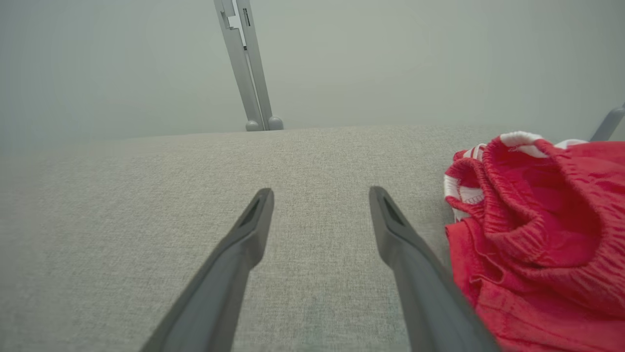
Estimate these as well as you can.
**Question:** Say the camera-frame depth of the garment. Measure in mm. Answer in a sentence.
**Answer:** From the viewpoint of this photo, the garment is 115 mm away.

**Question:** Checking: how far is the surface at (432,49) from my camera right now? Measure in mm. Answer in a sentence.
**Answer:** The surface at (432,49) sits 554 mm from the camera.

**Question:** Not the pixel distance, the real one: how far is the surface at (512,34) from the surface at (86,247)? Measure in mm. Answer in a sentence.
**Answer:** The segment joining the surface at (512,34) and the surface at (86,247) has a length of 810 mm.

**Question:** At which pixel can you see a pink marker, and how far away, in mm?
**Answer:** I don't see any pink marker in this image.

